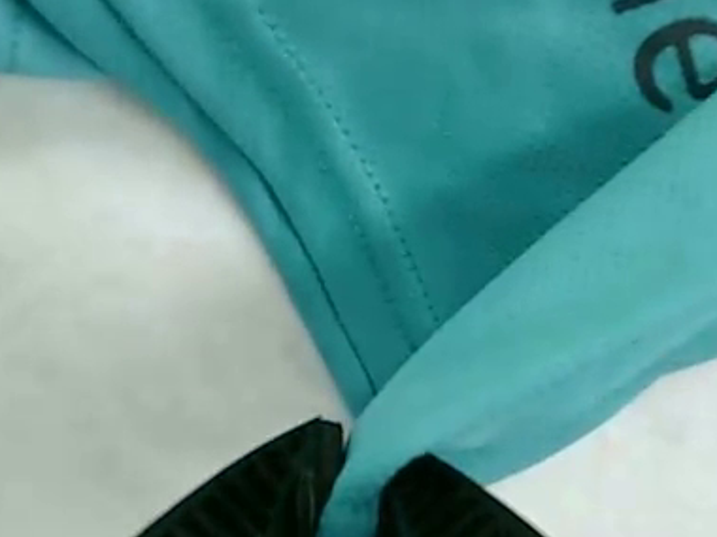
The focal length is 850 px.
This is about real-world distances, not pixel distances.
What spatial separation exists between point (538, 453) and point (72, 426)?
9.2 centimetres

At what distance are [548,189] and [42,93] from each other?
0.291 feet

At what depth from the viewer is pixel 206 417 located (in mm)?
167

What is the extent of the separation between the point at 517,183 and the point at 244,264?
0.169 ft

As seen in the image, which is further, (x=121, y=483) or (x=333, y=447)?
(x=121, y=483)

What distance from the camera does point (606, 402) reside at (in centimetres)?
14.7

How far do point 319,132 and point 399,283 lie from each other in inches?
1.13

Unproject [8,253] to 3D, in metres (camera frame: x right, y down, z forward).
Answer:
(-0.065, -0.003, 0.162)

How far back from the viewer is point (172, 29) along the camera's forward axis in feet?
0.451

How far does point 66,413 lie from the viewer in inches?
6.70

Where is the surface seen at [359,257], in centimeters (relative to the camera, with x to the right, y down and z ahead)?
(0.0, -0.2, 14.9)

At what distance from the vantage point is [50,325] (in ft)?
0.542

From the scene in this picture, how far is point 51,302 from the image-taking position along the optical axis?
0.538 feet

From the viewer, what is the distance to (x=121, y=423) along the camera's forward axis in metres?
0.170

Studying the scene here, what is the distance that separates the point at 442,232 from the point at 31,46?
0.239ft

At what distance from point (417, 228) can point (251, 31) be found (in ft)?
0.135

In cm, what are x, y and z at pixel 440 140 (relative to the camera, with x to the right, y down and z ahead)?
(1.4, -2.1, 14.1)

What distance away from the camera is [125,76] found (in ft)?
0.470

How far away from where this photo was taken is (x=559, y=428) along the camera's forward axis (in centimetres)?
14.7
